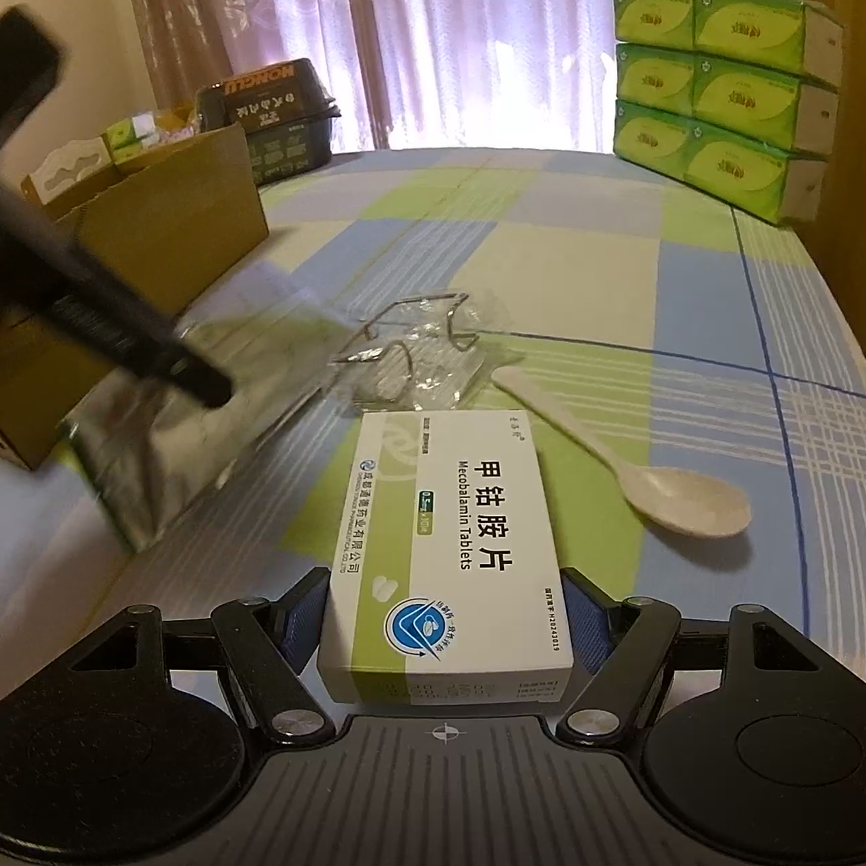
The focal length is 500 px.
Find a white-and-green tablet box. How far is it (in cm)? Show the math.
Position in the image: (453, 523)
Endpoints: (333, 560), (557, 555)
Size in pixels = √((557 − 333)² + (560 − 555)²) = 224 px
True size ≈ 6.0 cm
Distance = focal length × true size / size in pixels = 500 × 6.0 / 224 = 13.4 cm
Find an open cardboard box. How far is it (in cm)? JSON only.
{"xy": [163, 226], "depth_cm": 33.3}
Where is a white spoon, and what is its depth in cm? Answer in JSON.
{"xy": [682, 503], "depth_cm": 18.4}
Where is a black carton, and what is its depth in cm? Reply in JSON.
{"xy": [277, 125], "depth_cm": 54.8}
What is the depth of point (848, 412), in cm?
22.4
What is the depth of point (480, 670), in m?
0.107
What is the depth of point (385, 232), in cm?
43.0
